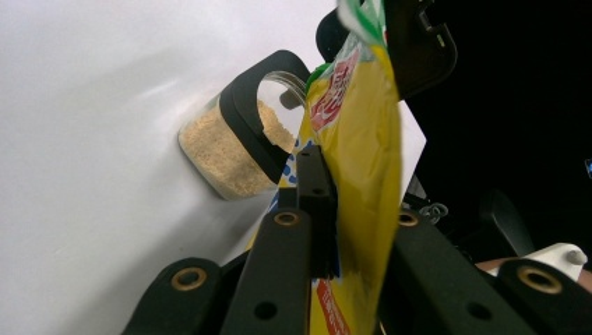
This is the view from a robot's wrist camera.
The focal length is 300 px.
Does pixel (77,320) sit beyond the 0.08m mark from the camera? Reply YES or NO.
YES
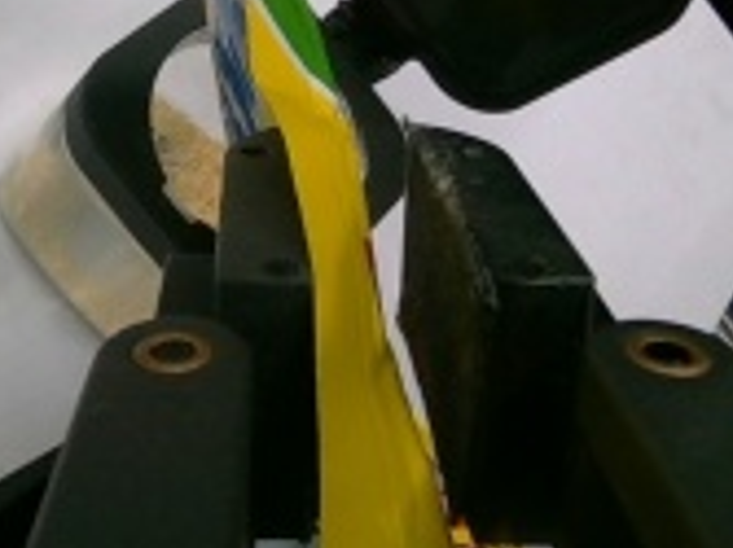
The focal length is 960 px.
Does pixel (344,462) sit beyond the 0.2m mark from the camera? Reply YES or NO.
NO
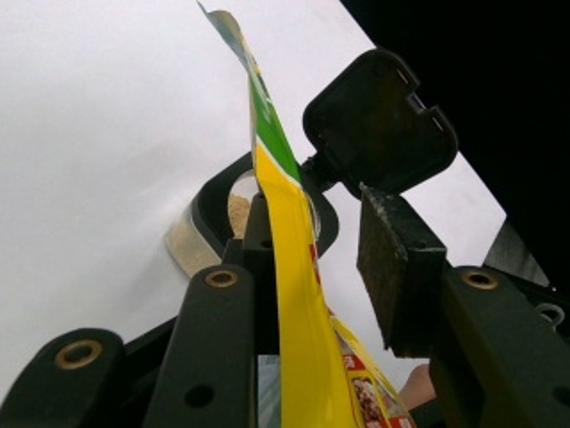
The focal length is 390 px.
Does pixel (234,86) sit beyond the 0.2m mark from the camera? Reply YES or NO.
YES
